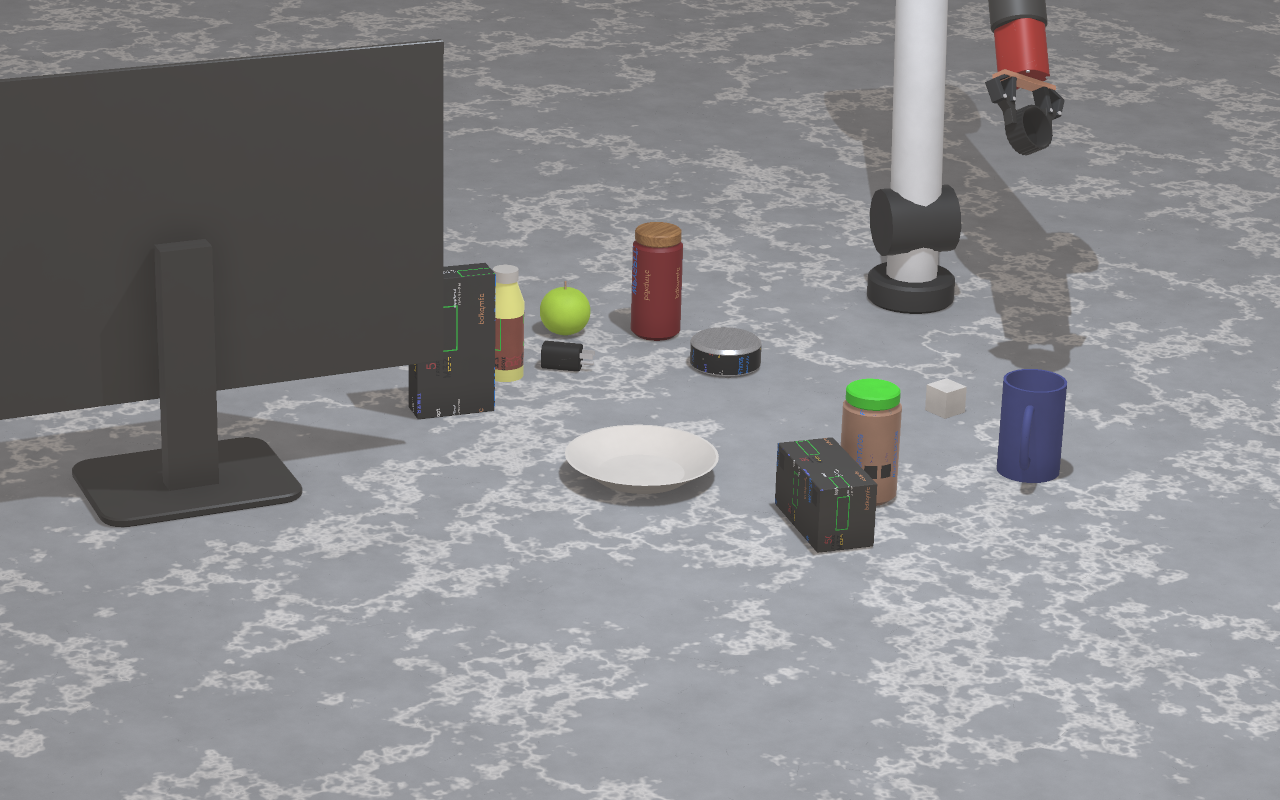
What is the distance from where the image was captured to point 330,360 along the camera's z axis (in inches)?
128.53

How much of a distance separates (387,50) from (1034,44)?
30.14 inches

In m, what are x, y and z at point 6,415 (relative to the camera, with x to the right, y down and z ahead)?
(-0.659, 0.016, 3.134)

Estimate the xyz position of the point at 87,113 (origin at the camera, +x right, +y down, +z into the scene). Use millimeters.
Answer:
(-560, -290, 3052)

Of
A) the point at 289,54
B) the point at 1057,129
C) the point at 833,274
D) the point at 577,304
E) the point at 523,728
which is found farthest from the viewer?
the point at 1057,129

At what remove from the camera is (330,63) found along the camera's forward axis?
3140mm

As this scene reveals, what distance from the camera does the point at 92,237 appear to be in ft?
10.18

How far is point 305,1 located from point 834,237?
1.42m

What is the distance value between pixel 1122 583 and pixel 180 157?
1064mm

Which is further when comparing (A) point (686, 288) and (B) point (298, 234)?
(A) point (686, 288)

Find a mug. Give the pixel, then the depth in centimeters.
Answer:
(1031, 425), 329.1 centimeters

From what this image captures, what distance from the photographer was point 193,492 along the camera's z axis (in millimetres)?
3211

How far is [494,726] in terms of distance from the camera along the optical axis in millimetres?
2769

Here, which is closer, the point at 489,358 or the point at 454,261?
the point at 489,358

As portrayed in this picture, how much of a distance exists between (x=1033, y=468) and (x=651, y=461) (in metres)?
0.42

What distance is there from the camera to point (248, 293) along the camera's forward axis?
3.20 metres

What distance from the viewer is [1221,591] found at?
3.07m

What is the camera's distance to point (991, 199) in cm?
422.9

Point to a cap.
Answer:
[1030, 130]
